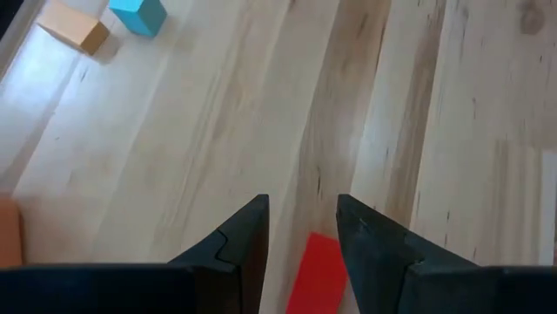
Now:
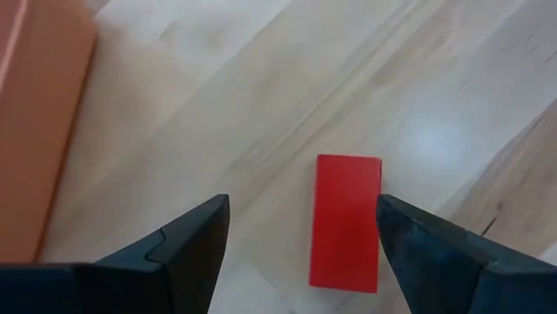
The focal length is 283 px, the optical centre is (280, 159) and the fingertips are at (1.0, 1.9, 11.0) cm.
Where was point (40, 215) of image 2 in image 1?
out of view
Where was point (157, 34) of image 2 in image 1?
[64, 185]
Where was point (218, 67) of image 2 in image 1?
[116, 182]
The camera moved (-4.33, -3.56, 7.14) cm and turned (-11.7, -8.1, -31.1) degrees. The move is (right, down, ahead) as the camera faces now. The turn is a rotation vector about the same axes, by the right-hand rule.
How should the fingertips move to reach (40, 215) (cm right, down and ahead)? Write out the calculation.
In image 1: out of view, so can't triangulate
Estimated depth ~ 15.2 cm
Right of the camera ~ -13.1 cm
Down from the camera ~ 3.1 cm
From the fingertips = (right, down, depth) - fingertips = (-13.1, 3.1, 15.2) - (1.0, 1.9, 11.0) = (-14.1, 1.2, 4.2) cm
Would the fingertips close on that exact spot? no
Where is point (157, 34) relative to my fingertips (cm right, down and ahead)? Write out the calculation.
In image 1: (64, 185)
Lens distortion: small, but the parallax is too slight for a reliable depth
Estimated depth ~ 17.2 cm
Right of the camera ~ -7.6 cm
Down from the camera ~ -7.7 cm
From the fingertips = (right, down, depth) - fingertips = (-7.6, -7.7, 17.2) - (1.0, 1.9, 11.0) = (-8.6, -9.6, 6.2) cm
Would the fingertips close on that exact spot? no
